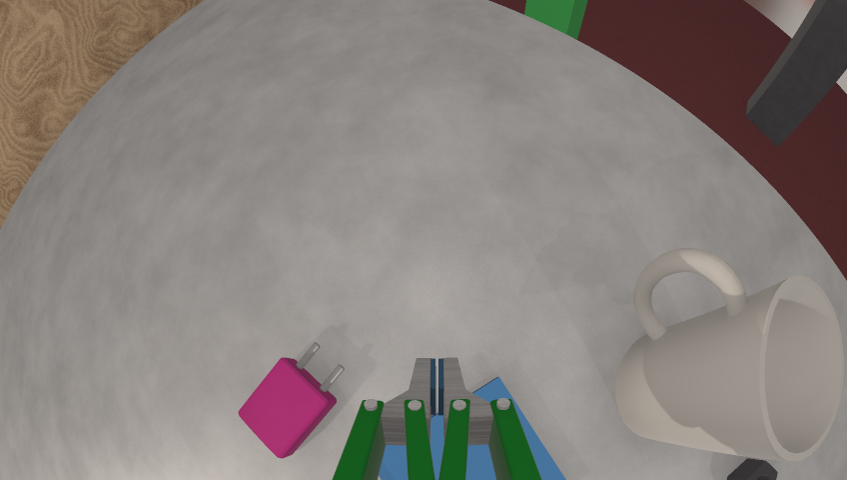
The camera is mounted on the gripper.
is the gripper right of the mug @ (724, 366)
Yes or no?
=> No.
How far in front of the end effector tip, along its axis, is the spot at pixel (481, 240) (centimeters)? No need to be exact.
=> 9 cm ahead.
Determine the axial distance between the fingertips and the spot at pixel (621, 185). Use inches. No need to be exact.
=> It's 4 in.
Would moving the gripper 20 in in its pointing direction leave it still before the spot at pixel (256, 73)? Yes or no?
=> No.
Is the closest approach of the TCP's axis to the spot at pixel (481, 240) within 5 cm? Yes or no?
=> Yes.
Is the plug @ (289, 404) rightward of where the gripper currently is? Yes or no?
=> No.
